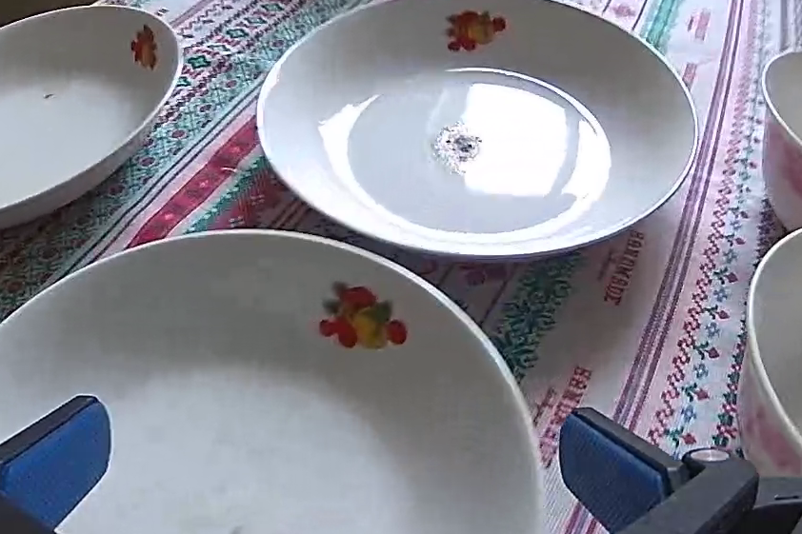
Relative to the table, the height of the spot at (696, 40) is 0 millimeters.
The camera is 200 millimeters above the table.
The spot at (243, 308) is 17 millimeters above the table.
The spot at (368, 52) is 17 millimeters above the table.
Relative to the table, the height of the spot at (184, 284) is 24 millimeters.
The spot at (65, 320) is 27 millimeters above the table.
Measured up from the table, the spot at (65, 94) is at 0 millimeters.
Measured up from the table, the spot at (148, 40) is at 24 millimeters.
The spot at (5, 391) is 24 millimeters above the table.
